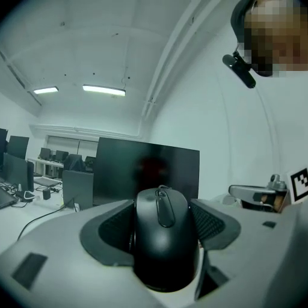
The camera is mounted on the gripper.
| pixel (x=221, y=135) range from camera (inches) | 23.9 |
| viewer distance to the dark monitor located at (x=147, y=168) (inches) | 19.0 |
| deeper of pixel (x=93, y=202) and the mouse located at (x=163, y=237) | pixel (x=93, y=202) |
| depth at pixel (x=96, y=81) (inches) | 86.3 |
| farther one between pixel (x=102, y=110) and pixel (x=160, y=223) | pixel (x=102, y=110) |
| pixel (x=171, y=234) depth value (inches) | 2.8 |
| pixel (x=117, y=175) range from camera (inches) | 17.6 |
